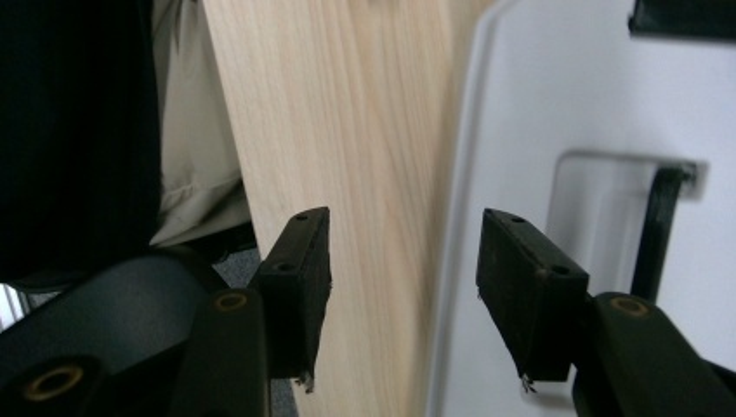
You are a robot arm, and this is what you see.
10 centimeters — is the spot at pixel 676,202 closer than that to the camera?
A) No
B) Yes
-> A) No
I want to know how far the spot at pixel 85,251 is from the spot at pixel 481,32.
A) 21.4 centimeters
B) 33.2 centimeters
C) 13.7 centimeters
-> B) 33.2 centimeters
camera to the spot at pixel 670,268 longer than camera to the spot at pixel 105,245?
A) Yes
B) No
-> B) No
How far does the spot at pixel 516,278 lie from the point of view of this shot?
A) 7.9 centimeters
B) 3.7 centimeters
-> A) 7.9 centimeters
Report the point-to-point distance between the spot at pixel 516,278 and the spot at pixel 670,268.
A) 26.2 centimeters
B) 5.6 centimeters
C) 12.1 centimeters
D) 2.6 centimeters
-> C) 12.1 centimeters
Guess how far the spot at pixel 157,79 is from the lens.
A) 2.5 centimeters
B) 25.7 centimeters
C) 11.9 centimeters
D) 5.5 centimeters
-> B) 25.7 centimeters
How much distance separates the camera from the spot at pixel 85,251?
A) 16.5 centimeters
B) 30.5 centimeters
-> B) 30.5 centimeters
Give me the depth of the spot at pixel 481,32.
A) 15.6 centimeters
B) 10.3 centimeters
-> A) 15.6 centimeters
